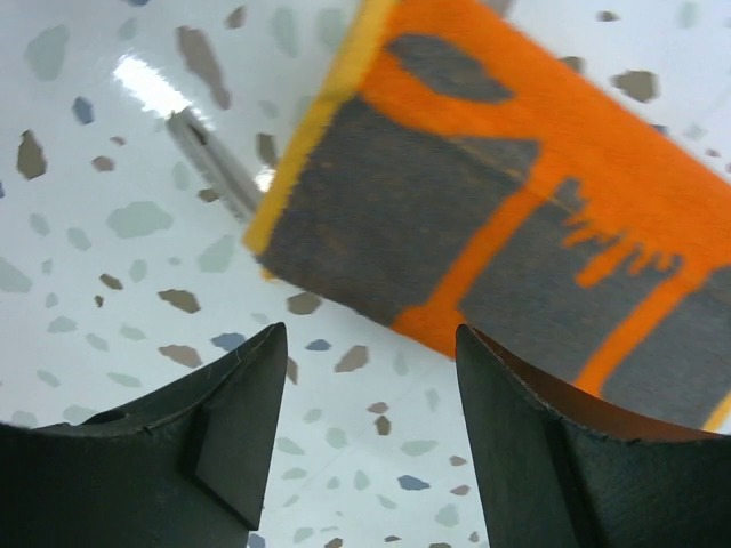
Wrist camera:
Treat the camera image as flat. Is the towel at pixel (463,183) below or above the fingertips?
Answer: The towel at pixel (463,183) appears above the fingertips in the camera image.
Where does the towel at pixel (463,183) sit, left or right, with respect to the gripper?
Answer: Right for the towel at pixel (463,183).
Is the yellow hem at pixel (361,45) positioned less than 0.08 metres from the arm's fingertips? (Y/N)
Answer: N.
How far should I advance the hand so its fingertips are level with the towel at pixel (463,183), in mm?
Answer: Something like 61 millimetres.
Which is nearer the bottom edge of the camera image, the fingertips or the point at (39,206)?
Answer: The fingertips are nearer the bottom of the camera image than the point at (39,206).
